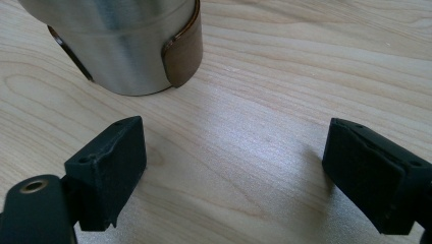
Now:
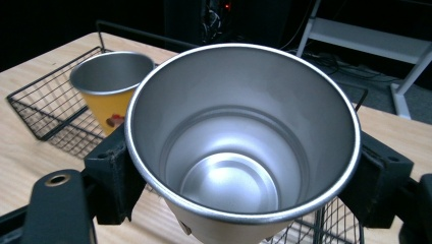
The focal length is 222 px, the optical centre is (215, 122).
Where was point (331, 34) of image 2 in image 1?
out of view
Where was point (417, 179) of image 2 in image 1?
out of view
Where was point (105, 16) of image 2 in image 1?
out of view
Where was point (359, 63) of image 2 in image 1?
out of view
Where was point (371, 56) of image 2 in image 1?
out of view
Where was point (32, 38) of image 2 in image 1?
out of view
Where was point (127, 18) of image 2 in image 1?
out of view
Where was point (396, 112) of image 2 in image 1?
out of view
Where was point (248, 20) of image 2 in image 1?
out of view
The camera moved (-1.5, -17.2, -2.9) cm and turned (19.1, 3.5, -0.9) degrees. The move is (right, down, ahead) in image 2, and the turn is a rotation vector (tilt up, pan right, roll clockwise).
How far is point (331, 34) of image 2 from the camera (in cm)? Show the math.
Match in image 1: out of view, so can't triangulate
Estimated depth ≈ 146.5 cm
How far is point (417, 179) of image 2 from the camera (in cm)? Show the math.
Match in image 1: out of view, so can't triangulate
Estimated depth ≈ 29.1 cm
